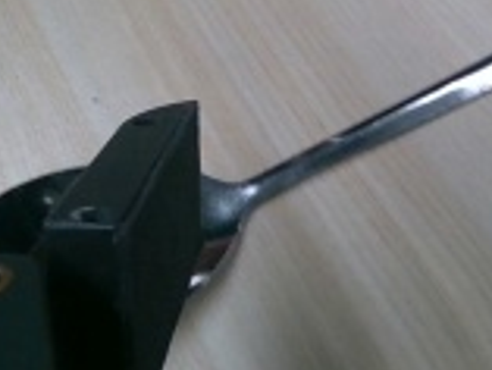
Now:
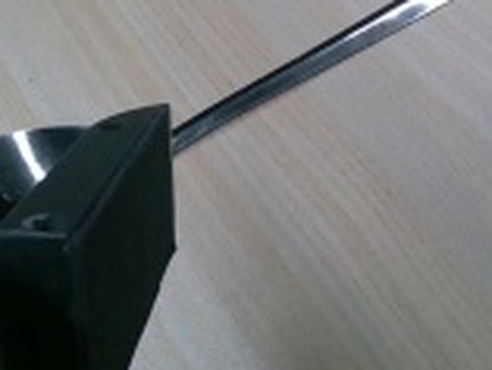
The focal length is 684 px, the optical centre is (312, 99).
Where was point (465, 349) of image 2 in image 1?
out of view
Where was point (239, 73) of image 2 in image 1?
[332, 114]
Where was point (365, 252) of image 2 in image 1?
[470, 345]
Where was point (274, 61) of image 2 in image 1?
[372, 102]
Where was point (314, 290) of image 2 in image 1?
out of view
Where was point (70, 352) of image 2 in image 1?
on the gripper
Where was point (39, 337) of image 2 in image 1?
on the gripper
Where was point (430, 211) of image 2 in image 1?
out of view
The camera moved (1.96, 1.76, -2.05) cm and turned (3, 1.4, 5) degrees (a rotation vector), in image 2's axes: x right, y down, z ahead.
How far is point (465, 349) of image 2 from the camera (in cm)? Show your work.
Same point in image 1: out of view, so can't triangulate
Estimated depth ≈ 13.5 cm
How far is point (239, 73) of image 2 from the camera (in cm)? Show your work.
Same point in image 1: (332, 114)
Lens distortion: small
Without the rotation = (332, 114) rotated by (-3, -1.4, -5) degrees = (318, 149)
Disparity in x = 318 - 239 = 79 px
Pixels from centre = 318 - 312 = 6 px
Depth = (focal length × move right - pixels from centre × move ahead) / disparity = (684 × 1.96 - 6 × (-2.05)) / 79 = (1340.64 - (-12.3)) / 79 = 1352.94 / 79 = 17.1 cm
